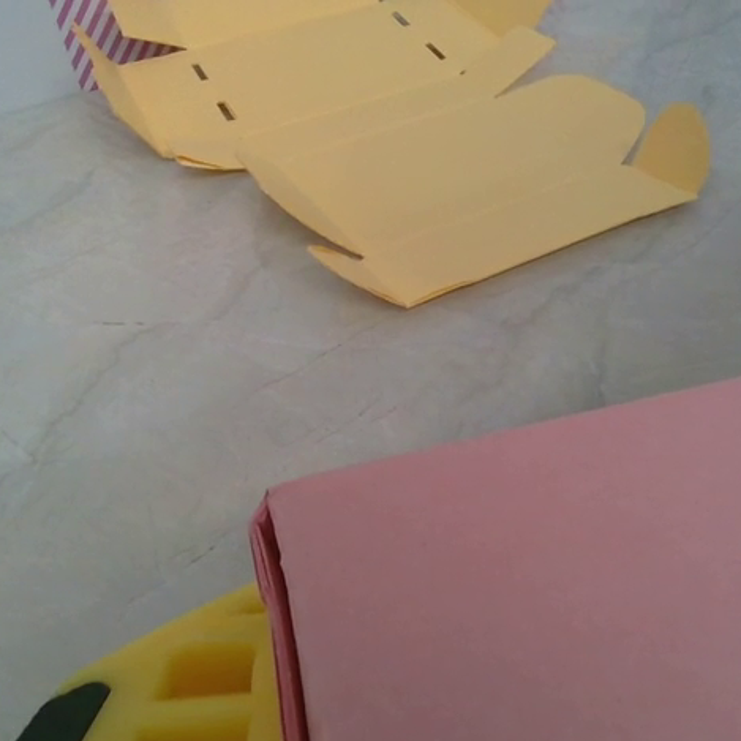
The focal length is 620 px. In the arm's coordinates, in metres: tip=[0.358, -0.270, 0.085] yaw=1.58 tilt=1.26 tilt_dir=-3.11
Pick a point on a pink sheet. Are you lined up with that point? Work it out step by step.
Pink sheet: pixel (602, 583)
Where the gripper would land if lowered straight down: (326, 616)
Gap right in the picture ≈ 0.026 m
Gap up in the picture ≈ -0.017 m (measured in the arm's xy plane; from this camera angle, the point appears above the landing spot)
Picture right, in the arm's axes = (cos(yaw), sin(yaw)) = (cos(1.58), sin(1.58)) = (-0.009, 1.000)
Picture up, in the arm's axes = (-sin(yaw), cos(yaw)) = (-1.000, -0.009)
Move = gap right × picture right + gap up × picture up = 0.026 × (-0.009, 1.000) + (-0.017) × (-1.000, -0.009) = (0.017, 0.026) m
Target = tip + move = (0.358, -0.270) + (0.017, 0.026) = (0.375, -0.244) m
Distance to move = √(0.017² + 0.026²) = 0.031 m
Lined up (within 0.02 m)? 0.031 ≥ 0.02, so no
